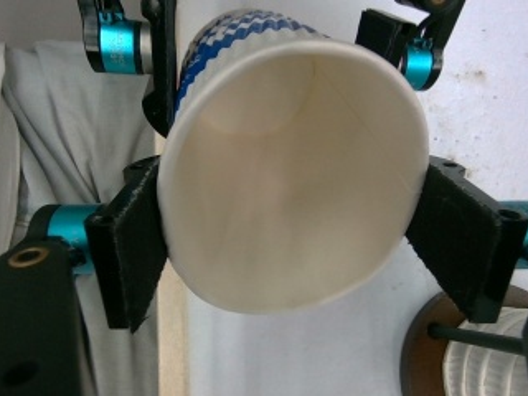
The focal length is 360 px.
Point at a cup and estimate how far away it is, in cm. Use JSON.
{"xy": [296, 155], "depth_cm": 15.4}
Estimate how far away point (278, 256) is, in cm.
12.0
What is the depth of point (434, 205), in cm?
9.2
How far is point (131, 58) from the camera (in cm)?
10.5
